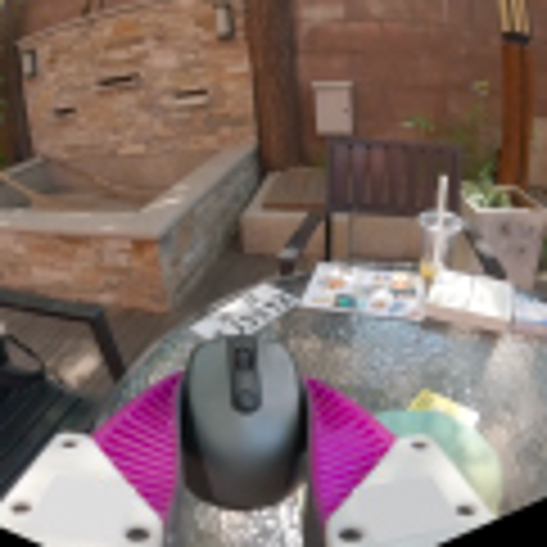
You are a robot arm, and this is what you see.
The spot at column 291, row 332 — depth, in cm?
Looks like 61.6 cm.
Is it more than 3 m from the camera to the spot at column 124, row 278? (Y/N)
N
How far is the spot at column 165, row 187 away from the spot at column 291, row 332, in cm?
~334.7 cm
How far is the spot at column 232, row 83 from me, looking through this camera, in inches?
Approximately 120.8 in.
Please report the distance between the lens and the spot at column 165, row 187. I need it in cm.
365.3 cm, roughly.
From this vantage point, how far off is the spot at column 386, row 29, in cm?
I'd estimate 280.0 cm.
